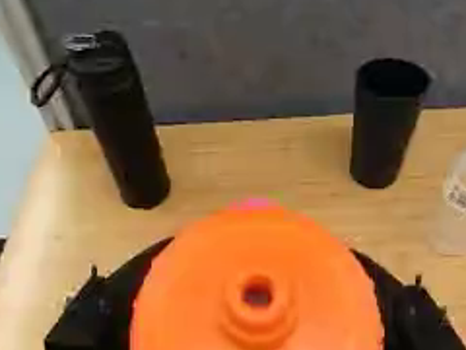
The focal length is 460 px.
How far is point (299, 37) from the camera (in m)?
0.707
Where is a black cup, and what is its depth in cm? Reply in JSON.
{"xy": [377, 139], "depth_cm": 59.9}
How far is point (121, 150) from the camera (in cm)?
58.3
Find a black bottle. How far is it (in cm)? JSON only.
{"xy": [101, 70], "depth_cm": 49.2}
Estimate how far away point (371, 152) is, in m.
0.621
